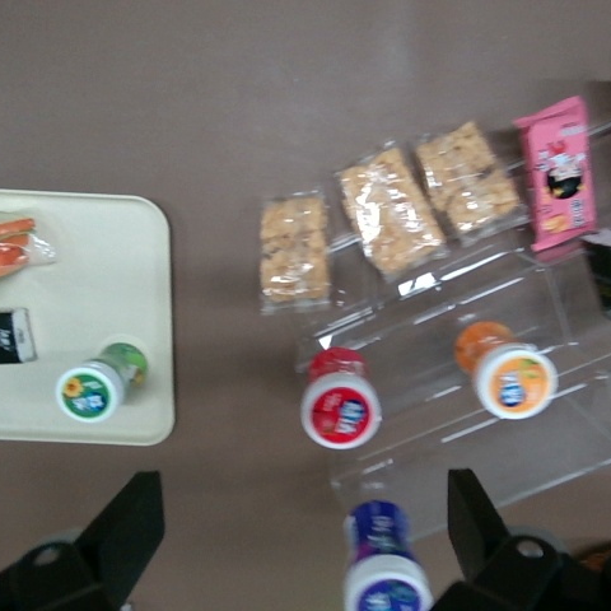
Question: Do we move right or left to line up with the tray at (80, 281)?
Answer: left

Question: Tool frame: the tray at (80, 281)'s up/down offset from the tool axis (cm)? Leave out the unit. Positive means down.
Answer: -3.4

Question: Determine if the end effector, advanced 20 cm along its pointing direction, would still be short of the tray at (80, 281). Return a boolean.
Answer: True

